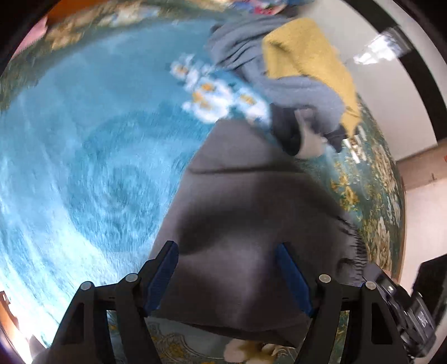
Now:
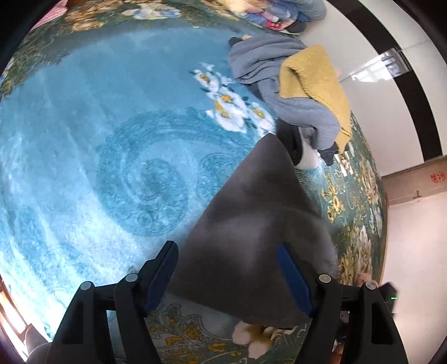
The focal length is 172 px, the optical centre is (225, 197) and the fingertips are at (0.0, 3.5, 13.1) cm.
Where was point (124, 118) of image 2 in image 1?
[94, 127]
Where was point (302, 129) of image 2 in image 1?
[300, 112]
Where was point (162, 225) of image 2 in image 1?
[131, 239]
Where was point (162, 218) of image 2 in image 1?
[131, 231]
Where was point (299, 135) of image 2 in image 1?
[295, 119]
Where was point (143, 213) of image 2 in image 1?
[110, 227]
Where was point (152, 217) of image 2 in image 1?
[120, 231]
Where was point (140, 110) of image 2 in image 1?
[110, 115]
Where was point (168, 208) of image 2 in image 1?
[136, 219]
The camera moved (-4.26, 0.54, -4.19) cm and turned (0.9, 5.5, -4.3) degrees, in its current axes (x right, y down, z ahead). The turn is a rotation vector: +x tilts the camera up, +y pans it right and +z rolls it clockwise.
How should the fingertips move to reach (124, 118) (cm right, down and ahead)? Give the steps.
Match in image 1: (94, 127)
Lens distortion: too large to triangulate
Depth ≈ 18.6 cm
Right of the camera ≈ -13.7 cm
Down from the camera ≈ -10.7 cm
From the fingertips = (right, down, depth) − fingertips = (-13.7, -10.7, 18.6) − (0.0, 3.5, 13.1) = (-13.7, -14.2, 5.5) cm
If I closed now, would that point be between the fingertips? no
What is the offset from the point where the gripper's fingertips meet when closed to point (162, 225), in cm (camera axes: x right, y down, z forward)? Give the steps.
Match in image 1: (131, 239)
Lens distortion: too large to triangulate
Depth ≈ 18.8 cm
Right of the camera ≈ -7.3 cm
Down from the camera ≈ 3.3 cm
From the fingertips = (right, down, depth) − fingertips = (-7.3, 3.3, 18.8) − (0.0, 3.5, 13.1) = (-7.3, -0.2, 5.7) cm
If I closed now, would that point be between the fingertips? no
